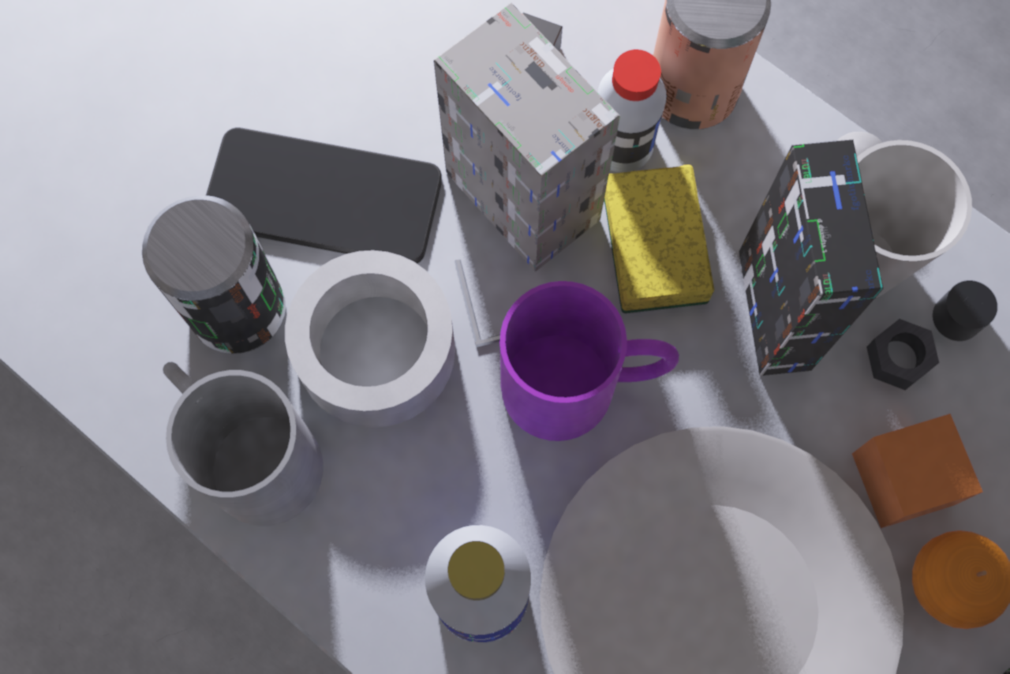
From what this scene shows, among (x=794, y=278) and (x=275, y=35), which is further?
(x=275, y=35)

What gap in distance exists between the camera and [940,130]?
65.68 inches

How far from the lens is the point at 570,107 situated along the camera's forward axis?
2.386ft

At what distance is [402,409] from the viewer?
807 millimetres

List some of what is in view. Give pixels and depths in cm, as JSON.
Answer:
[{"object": "cube", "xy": [916, 470], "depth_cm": 77.6}, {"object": "nut", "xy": [915, 341], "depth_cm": 84.0}]

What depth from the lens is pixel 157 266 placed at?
0.74m

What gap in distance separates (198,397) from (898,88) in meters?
1.23

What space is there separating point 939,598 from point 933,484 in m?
0.07

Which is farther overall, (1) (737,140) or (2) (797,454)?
(1) (737,140)

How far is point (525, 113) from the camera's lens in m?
0.73

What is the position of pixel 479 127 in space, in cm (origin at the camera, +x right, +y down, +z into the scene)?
(-1.5, -12.4, 75.0)

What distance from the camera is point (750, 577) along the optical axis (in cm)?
80.4

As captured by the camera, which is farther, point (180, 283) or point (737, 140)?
point (737, 140)

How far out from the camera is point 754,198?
2.899ft

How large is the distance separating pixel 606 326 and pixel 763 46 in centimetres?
104.1

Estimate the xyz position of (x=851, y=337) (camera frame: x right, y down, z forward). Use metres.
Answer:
(0.234, 0.000, 0.854)

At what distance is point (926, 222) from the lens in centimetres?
81.5

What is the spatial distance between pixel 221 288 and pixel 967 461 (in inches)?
18.27
